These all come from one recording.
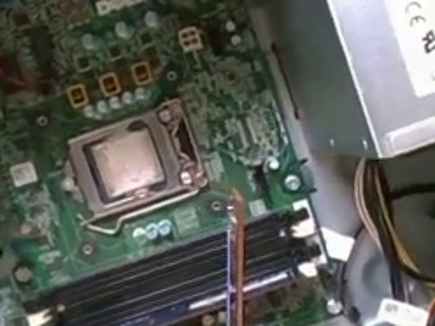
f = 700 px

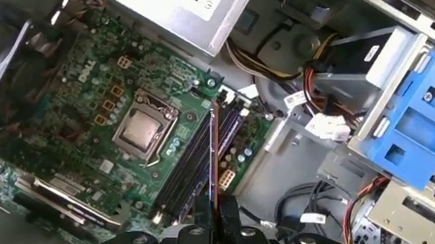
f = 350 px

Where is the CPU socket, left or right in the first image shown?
left
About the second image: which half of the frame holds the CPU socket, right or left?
left
